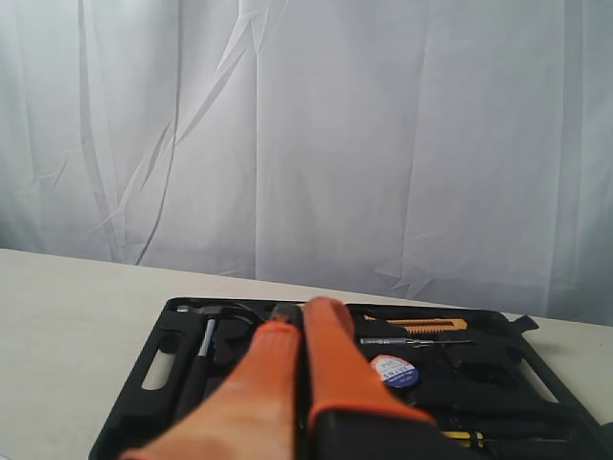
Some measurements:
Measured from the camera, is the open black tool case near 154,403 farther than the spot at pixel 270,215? nope
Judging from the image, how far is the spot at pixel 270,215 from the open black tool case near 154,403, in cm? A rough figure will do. That's roughly 41 centimeters.
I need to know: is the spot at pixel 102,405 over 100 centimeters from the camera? nope
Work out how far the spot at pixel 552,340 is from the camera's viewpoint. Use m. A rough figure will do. Looks like 0.63 meters.
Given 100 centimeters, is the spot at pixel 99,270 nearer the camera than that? yep
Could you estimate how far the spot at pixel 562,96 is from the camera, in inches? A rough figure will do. Roughly 26 inches from the viewpoint.
